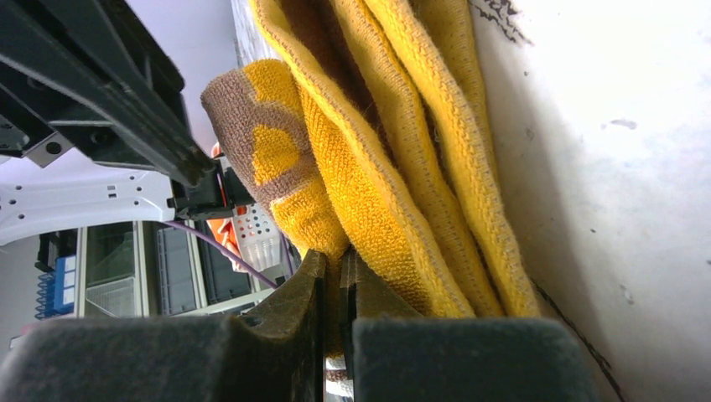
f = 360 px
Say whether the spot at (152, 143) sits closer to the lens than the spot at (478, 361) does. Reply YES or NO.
NO
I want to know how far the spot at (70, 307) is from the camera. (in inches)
76.8 in
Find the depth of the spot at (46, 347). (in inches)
1.2 in
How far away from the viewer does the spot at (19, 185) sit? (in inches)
15.5 in
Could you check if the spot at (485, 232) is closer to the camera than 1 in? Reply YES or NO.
NO
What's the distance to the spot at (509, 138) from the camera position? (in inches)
2.9 in
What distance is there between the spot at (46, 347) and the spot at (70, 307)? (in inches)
99.2 in
